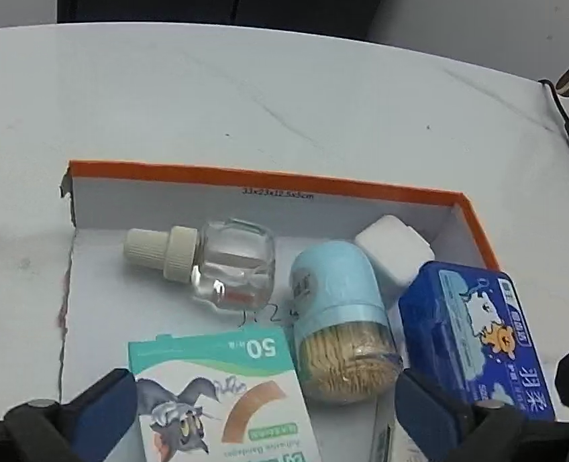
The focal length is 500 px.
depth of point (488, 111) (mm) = 494
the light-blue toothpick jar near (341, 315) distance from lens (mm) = 219
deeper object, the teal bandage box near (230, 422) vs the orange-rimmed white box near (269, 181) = orange-rimmed white box
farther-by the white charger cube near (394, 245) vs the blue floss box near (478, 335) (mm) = 63
